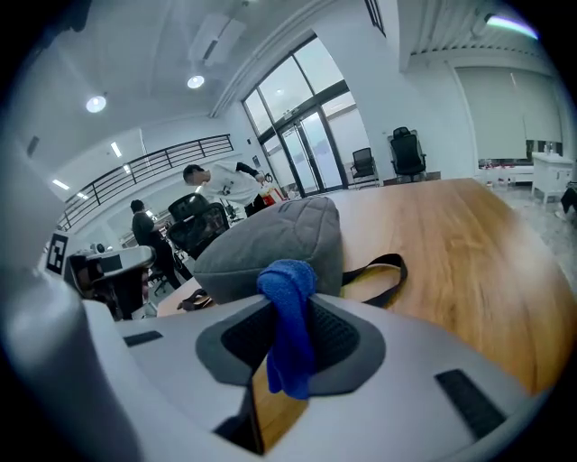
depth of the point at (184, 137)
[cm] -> 388.1
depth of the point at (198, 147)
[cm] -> 427.2
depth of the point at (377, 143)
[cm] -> 249.7
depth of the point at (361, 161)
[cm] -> 296.8
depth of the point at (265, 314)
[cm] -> 9.6
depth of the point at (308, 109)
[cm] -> 320.7
